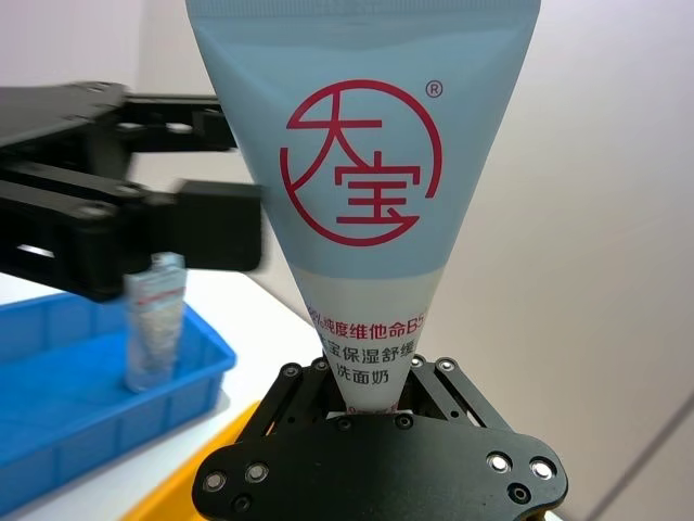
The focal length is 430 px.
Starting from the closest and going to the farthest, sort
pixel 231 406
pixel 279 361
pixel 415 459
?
pixel 415 459
pixel 231 406
pixel 279 361

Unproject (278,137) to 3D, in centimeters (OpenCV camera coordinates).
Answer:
(-1.6, -2.8, 9.6)

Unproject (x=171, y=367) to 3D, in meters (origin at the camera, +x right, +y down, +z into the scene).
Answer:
(-0.186, 0.113, 0.447)

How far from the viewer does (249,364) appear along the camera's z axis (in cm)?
53.9

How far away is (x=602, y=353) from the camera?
423mm

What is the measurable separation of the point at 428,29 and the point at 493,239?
401 millimetres

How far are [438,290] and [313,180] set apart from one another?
1.425 feet

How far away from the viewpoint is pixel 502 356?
487mm

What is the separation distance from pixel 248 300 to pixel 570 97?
49.2 centimetres

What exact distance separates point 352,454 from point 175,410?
357 mm

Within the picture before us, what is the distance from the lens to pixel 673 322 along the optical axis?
37.9 cm

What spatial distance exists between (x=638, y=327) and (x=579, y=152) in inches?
6.82

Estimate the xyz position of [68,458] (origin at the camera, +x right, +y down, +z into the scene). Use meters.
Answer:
(-0.224, 0.159, 0.338)

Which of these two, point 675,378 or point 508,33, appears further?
point 675,378

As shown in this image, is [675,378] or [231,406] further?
[231,406]

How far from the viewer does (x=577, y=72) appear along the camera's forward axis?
1.229 feet

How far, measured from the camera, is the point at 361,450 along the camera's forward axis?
0.114 metres

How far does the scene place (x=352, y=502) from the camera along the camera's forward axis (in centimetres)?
10.1

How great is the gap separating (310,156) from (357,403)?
85 millimetres

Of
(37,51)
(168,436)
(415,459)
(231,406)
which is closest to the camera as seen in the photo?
(415,459)

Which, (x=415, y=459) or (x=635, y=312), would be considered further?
(x=635, y=312)

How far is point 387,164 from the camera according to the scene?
0.309ft

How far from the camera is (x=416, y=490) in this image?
10.4 centimetres
